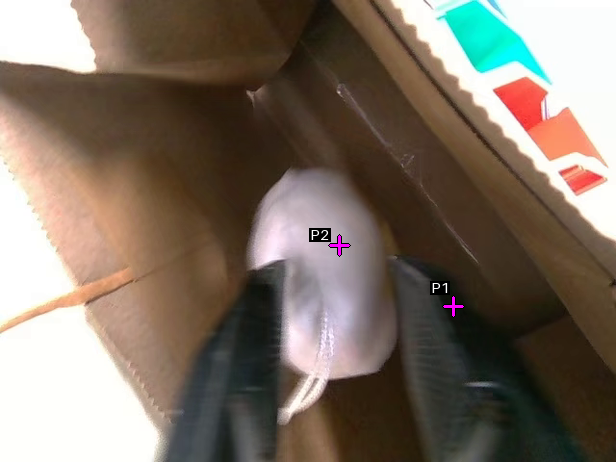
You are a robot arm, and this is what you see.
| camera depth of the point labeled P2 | 4 in |
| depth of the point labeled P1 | 3 in |
